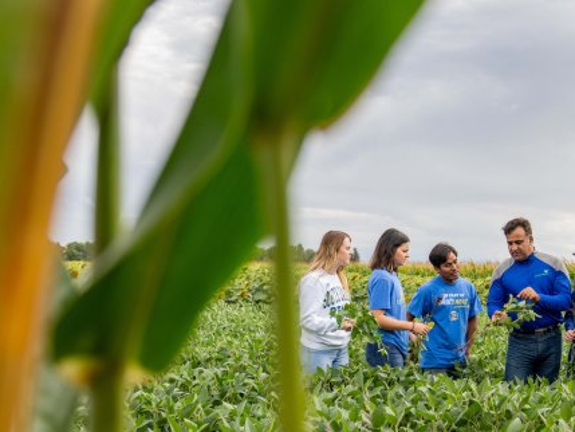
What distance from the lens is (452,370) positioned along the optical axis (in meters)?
6.09

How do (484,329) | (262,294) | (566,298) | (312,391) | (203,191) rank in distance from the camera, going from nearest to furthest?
(203,191) < (312,391) < (566,298) < (484,329) < (262,294)

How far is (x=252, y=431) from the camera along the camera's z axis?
2682mm

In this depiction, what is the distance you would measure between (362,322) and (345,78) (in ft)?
18.2

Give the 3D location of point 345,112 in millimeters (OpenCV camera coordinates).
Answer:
(24, -42, 336)

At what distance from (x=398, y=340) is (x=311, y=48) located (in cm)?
573

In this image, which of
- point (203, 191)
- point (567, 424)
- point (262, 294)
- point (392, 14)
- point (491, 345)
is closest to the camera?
point (392, 14)

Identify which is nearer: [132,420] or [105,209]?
[105,209]

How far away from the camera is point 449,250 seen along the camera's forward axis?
6.07m

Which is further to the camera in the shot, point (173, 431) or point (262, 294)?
point (262, 294)

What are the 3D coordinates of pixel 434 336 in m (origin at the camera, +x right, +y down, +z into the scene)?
(1.06, 0.86, 5.84)

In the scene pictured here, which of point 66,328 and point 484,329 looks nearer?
point 66,328

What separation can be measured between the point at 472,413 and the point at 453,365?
2.75 m

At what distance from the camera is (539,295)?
6.05 m

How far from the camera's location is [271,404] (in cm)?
354

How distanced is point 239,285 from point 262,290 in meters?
2.93

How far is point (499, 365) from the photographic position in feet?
22.5

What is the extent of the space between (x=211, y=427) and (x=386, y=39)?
9.97ft

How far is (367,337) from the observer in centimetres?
591

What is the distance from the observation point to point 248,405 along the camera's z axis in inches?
141

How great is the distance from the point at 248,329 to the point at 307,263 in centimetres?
183

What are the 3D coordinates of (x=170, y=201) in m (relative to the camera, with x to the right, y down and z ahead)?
(-0.04, -0.01, 0.31)

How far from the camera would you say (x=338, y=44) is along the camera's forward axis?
1.04 feet
